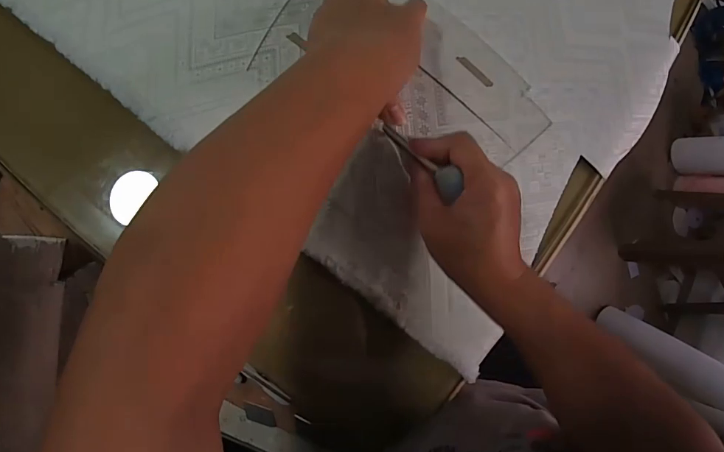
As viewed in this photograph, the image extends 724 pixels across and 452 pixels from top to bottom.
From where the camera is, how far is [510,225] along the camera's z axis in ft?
1.036

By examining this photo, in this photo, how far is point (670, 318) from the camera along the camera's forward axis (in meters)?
1.416

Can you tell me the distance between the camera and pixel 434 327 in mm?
397

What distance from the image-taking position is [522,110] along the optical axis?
0.416 meters

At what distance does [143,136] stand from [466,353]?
0.357m

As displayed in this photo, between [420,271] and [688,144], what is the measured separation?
64.84 inches

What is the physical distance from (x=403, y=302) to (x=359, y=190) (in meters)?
0.106

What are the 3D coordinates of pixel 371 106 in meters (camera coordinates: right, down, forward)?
(0.005, -0.071, 0.262)

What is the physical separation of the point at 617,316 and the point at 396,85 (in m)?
1.409

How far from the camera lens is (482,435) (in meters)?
0.332

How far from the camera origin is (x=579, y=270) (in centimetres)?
136.9

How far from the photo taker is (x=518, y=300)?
0.990 ft

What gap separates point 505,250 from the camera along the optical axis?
31.0cm

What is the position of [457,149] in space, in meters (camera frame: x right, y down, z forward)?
(0.066, -0.055, 0.312)

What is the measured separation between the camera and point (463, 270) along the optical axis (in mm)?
323

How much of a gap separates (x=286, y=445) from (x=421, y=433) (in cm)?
13.3

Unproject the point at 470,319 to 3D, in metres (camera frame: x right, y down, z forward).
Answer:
(0.102, 0.086, 0.410)
